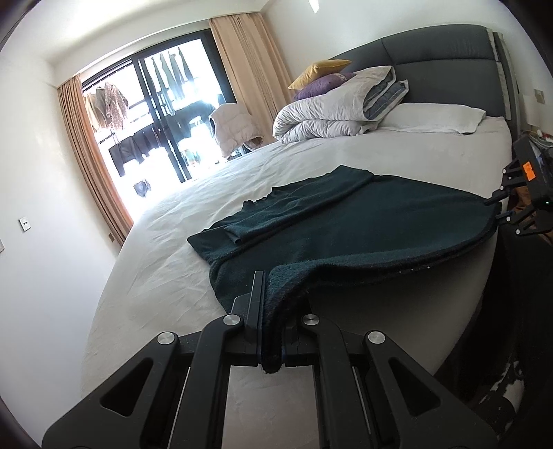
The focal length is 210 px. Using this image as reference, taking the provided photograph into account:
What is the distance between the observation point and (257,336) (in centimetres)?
7.3

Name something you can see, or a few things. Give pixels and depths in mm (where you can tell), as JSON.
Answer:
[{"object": "dark headboard", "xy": [442, 61]}, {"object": "dark green knitted garment", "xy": [345, 221], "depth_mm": 373}, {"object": "white pillow", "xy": [439, 117]}, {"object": "balcony door", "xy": [166, 113]}, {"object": "white bed", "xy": [172, 275], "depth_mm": 430}, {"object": "rolled grey duvet", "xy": [331, 110], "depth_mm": 1046}]

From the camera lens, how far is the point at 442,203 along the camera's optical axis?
29.9cm

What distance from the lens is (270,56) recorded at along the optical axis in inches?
81.13

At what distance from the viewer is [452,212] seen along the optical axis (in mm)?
270

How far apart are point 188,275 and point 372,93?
1.301 metres

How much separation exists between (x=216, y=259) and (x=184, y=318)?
12.6 cm

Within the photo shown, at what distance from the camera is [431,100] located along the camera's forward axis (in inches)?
34.81

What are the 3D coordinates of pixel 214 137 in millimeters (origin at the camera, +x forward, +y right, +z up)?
(2077, -613, 922)

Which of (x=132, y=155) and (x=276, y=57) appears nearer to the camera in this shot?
(x=276, y=57)

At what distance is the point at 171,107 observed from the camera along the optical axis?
2.438 meters

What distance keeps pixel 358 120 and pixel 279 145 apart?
0.685 metres

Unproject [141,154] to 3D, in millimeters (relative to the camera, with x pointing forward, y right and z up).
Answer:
(2716, -2030, 1066)

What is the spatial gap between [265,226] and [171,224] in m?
0.495

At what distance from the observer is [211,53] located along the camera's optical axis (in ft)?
6.255

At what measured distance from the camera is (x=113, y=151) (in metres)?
2.451

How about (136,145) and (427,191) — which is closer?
(427,191)

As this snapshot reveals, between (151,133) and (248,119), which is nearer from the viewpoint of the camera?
(248,119)
